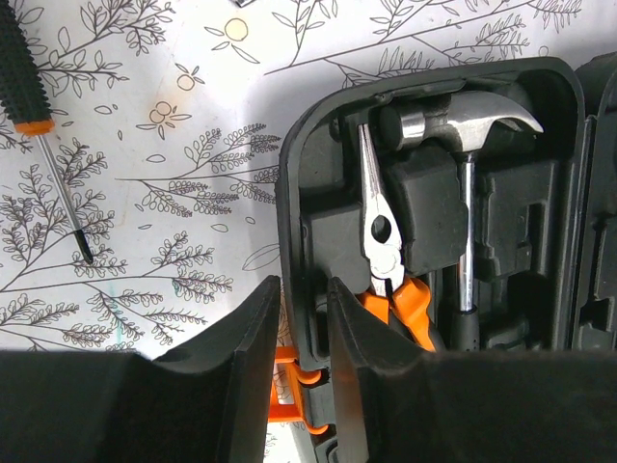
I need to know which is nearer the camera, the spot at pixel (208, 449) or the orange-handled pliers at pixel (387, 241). spot at pixel (208, 449)
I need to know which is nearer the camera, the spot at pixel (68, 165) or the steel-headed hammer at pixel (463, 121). spot at pixel (68, 165)
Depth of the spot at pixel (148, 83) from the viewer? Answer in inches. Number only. 5.3
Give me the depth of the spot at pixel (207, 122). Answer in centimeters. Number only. 14.5
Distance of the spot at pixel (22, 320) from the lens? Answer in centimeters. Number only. 14.2
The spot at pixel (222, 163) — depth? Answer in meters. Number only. 0.151
